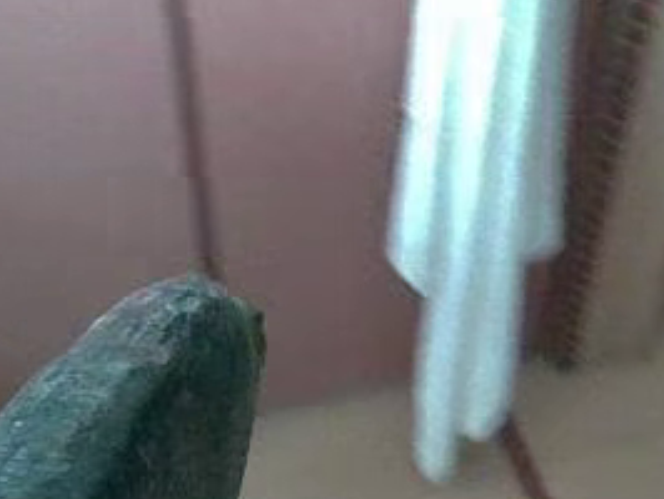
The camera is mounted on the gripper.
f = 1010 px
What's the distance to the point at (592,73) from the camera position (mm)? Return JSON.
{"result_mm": 843}
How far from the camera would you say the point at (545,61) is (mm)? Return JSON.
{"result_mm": 704}
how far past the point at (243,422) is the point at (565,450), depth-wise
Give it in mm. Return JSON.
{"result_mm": 901}
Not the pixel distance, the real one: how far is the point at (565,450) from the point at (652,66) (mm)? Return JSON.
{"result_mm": 402}
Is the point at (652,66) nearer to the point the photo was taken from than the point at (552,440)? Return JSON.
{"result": true}
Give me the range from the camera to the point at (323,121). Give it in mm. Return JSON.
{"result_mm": 843}
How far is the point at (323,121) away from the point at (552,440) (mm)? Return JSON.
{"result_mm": 417}
